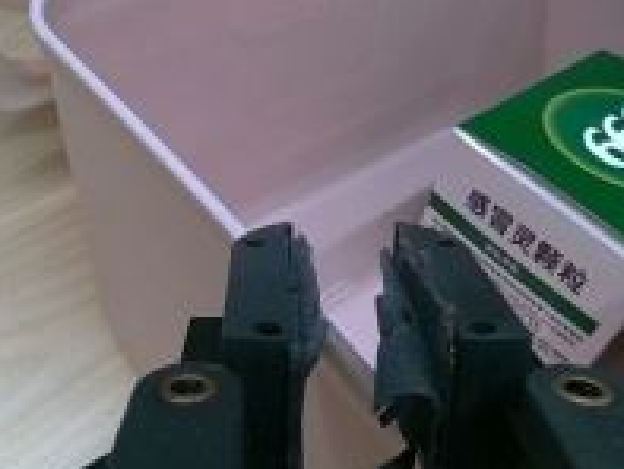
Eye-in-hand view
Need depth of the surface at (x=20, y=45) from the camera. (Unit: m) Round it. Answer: 0.35m.
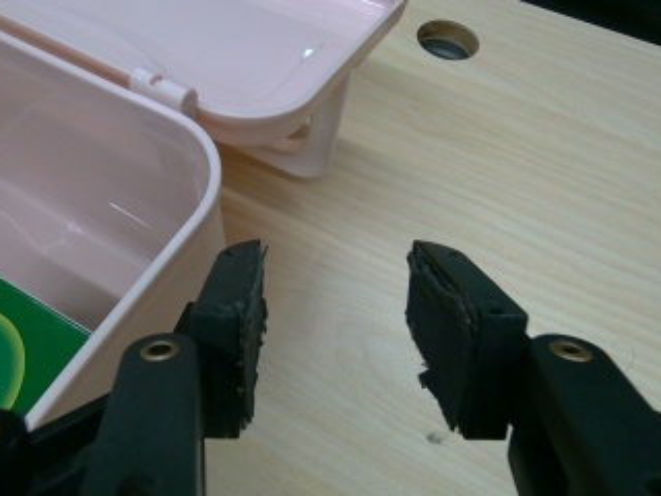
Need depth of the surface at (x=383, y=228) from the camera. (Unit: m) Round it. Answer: 0.27m.
